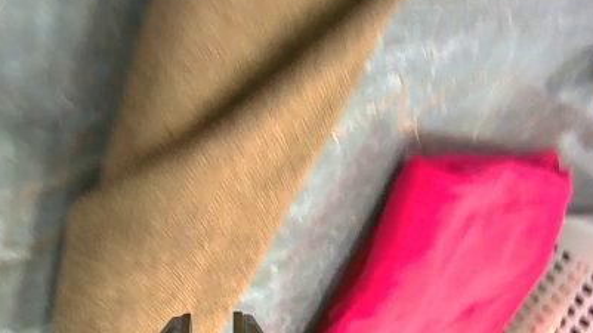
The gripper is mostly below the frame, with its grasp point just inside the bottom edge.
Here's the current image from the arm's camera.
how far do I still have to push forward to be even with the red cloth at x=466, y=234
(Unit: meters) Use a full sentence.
Looking down the gripper's axis, the fingertips are behind the red cloth at x=466, y=234 by 0.124 meters.
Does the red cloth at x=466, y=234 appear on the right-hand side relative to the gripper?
yes
